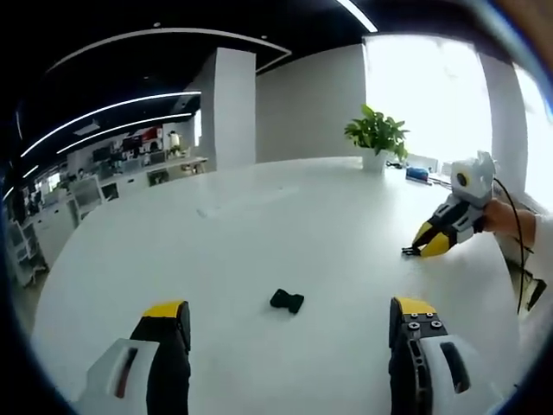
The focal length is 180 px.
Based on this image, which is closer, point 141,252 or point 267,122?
point 141,252

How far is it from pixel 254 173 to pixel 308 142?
2.487 m

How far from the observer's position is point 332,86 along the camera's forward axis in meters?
2.272

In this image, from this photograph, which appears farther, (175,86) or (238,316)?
(175,86)

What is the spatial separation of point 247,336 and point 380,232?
0.277m

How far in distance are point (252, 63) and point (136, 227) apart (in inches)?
138.98

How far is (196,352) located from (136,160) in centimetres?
466.5

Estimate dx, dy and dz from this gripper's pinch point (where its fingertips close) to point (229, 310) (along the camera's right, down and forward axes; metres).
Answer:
(-0.053, 0.043, 0.035)

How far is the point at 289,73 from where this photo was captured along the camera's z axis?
2726mm

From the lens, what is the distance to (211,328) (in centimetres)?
13.7

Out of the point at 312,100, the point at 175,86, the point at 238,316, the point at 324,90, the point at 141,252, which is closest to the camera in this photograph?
the point at 238,316

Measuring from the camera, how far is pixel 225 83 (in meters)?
2.332

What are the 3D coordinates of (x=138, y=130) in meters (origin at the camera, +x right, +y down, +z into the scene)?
(-4.111, -2.416, 3.454)

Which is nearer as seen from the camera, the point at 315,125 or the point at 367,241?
the point at 367,241

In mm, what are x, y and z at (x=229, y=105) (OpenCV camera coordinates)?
(-930, -1838, 2549)

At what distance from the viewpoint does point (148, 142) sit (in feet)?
12.415

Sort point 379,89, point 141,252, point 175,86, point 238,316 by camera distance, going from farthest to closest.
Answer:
point 175,86 > point 379,89 > point 141,252 > point 238,316

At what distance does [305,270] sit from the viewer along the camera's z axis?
0.717 ft

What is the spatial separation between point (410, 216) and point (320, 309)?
0.343 metres

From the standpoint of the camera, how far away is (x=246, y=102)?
106.92 inches

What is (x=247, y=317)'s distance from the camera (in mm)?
152

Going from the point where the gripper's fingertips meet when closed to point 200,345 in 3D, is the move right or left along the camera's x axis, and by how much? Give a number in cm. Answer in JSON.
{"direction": "left", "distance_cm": 7.2}

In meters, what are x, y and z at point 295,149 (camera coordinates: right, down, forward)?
(0.198, -1.242, 3.233)

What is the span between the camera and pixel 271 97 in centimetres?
324.0

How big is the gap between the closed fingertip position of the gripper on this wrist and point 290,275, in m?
0.089

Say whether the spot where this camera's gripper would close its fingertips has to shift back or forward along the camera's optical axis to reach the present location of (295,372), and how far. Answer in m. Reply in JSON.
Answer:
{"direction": "back", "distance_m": 0.023}

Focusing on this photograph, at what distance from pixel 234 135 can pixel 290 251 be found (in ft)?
10.021
